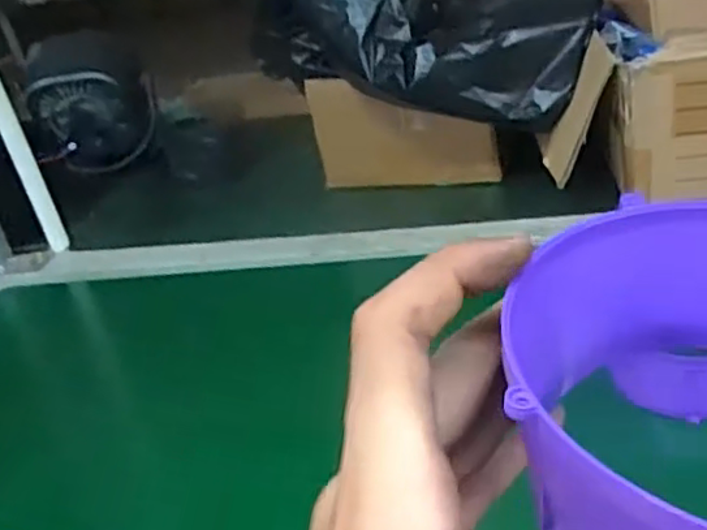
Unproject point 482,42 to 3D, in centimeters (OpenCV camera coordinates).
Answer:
(12.5, -21.6, 74.4)

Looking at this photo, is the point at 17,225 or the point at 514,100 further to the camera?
the point at 17,225

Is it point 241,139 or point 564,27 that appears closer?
point 564,27

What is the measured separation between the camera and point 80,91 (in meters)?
1.076

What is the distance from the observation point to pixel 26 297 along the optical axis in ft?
3.212

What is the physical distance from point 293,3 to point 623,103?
0.357m

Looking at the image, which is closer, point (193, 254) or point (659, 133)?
point (659, 133)

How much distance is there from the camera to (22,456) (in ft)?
2.629

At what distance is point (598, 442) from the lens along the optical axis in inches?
22.54

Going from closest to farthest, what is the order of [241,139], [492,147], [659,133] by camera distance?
[659,133], [492,147], [241,139]

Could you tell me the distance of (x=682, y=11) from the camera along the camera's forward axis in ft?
2.638

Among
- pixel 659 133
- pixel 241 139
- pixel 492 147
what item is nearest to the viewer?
pixel 659 133

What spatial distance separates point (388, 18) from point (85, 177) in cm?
48.8

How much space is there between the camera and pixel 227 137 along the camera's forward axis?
1.062 metres

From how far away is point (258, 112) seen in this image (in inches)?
40.98

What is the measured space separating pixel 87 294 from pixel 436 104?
498mm

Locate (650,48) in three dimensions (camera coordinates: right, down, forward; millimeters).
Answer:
(279, -204, 699)

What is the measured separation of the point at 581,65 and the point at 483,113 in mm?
117

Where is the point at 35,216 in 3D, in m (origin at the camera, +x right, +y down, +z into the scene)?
(-0.350, -0.056, 0.947)

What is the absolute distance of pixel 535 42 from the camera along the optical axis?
76.3 centimetres

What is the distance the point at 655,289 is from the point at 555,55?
0.614 meters

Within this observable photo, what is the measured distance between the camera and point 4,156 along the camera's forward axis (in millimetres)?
912

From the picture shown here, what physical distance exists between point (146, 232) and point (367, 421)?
0.844m
